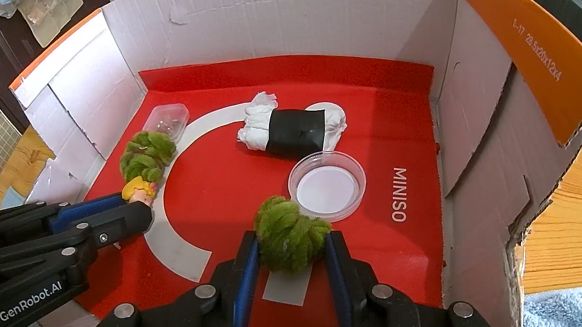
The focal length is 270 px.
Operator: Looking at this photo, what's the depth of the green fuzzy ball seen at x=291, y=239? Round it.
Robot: Close to 11 cm.
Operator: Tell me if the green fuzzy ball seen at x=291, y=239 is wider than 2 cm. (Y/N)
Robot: Y
